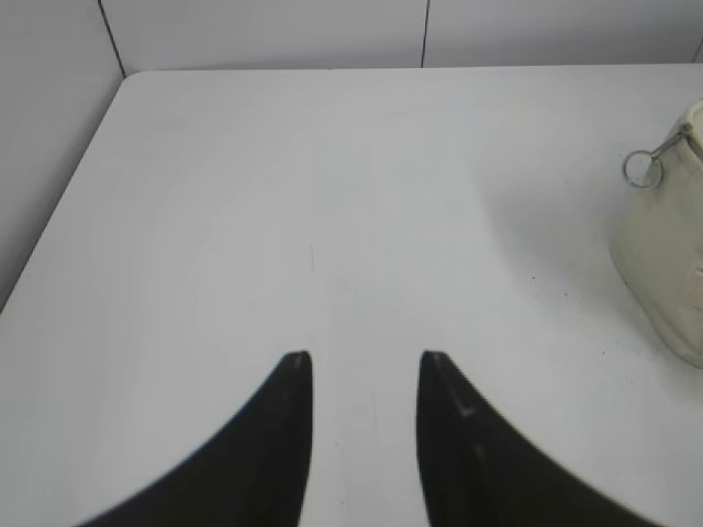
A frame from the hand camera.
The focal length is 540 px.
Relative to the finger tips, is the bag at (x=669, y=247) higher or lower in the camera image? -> higher
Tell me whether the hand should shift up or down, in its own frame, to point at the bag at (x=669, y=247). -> down
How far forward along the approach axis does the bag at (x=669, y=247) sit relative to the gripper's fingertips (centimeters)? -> approximately 25.9cm
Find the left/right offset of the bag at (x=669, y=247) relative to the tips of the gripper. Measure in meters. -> 0.220m to the right
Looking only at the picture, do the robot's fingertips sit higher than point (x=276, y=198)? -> no
